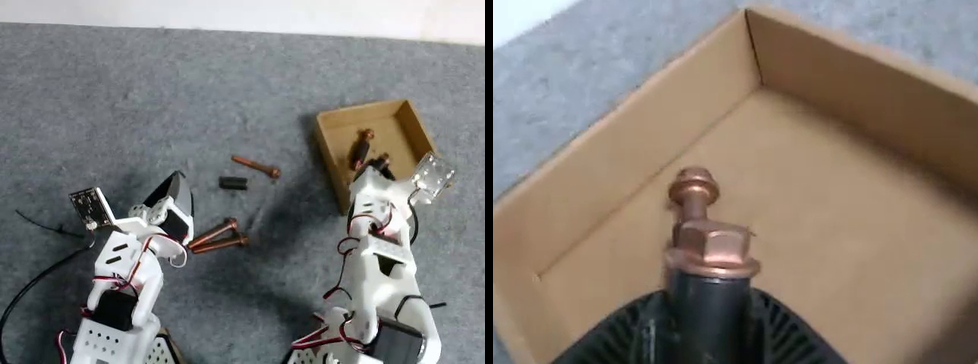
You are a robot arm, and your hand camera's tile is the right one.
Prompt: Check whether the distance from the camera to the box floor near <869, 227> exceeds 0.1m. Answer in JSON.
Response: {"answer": true}

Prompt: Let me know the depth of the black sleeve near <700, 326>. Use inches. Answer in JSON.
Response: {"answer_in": 4.3}

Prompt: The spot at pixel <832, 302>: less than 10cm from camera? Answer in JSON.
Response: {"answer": false}

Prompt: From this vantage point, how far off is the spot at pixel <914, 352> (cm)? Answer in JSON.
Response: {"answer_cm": 15.6}

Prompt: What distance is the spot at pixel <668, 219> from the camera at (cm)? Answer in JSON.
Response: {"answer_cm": 21.7}

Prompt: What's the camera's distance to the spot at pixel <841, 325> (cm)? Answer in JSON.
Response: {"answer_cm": 16.8}

